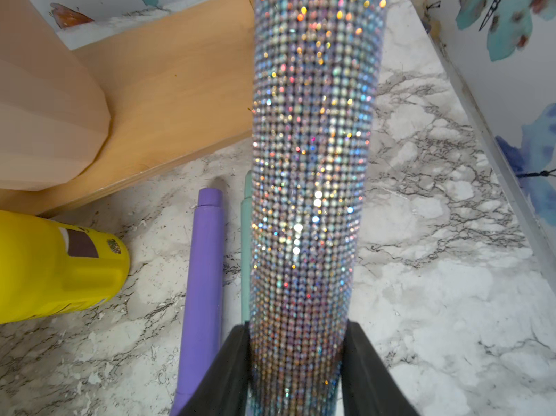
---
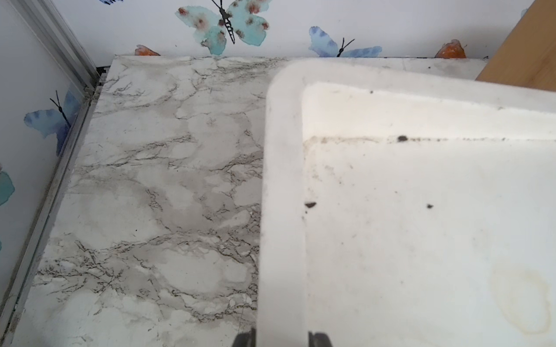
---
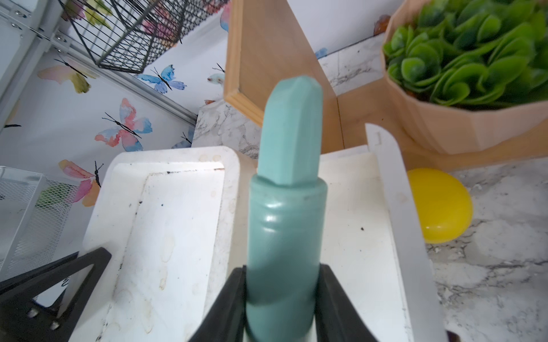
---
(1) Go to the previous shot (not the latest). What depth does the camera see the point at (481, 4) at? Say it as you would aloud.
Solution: Four hundred sixty-four millimetres
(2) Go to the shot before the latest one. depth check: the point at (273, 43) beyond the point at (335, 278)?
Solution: Yep
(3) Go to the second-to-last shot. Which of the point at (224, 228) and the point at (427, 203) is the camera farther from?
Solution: The point at (224, 228)
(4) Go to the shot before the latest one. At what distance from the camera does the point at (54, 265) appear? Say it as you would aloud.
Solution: Three hundred fifty-four millimetres
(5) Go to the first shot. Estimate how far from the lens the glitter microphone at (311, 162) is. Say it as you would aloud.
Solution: Sixty-one millimetres
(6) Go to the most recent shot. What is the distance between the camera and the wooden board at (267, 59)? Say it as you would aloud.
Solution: One hundred thirty-three millimetres
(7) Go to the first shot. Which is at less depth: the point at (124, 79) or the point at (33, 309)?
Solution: The point at (33, 309)
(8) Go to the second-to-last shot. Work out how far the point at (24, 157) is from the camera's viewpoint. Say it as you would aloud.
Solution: Four hundred twenty-one millimetres
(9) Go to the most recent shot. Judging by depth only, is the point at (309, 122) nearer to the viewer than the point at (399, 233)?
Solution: Yep
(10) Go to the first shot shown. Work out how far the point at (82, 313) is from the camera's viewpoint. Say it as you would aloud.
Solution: Two hundred fifty-seven millimetres
